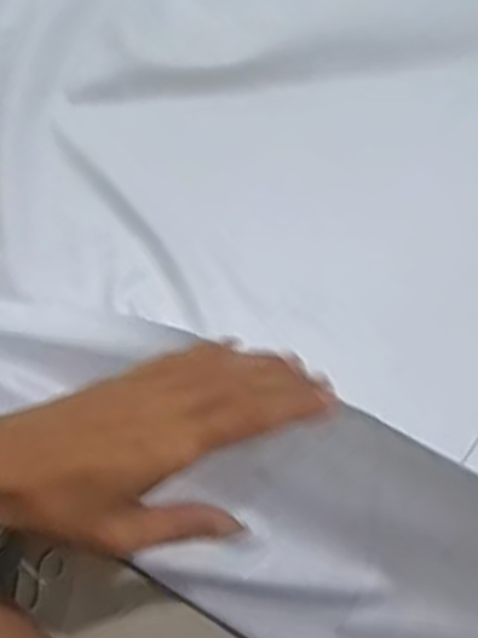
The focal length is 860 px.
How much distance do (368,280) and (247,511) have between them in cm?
18.9

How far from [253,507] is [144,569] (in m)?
0.077

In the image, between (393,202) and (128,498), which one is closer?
(128,498)

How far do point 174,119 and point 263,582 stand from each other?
1.020 feet

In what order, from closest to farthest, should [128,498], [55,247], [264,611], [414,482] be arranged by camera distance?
[128,498] < [414,482] < [264,611] < [55,247]

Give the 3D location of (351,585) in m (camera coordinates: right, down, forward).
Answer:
(0.057, 0.139, 0.489)

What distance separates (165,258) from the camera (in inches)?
23.15

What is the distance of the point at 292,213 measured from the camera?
610mm

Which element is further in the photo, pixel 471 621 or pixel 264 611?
pixel 264 611

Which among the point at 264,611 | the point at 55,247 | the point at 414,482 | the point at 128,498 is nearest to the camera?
the point at 128,498

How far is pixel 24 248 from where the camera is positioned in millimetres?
565

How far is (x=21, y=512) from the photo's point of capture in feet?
1.250

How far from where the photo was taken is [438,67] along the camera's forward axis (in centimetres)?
64.0

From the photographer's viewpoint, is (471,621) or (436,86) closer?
(471,621)

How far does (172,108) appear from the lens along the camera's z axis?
1.989 ft

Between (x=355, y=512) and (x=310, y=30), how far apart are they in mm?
348

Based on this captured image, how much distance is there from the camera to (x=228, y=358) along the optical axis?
0.445m

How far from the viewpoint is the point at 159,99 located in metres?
0.605

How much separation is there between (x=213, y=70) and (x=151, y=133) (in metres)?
0.066

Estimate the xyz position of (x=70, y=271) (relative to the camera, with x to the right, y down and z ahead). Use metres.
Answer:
(-0.113, -0.032, 0.564)

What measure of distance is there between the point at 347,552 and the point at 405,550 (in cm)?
3.3

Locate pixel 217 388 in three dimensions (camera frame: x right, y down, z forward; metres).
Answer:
(-0.011, 0.032, 0.416)

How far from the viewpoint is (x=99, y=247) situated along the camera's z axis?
0.576m
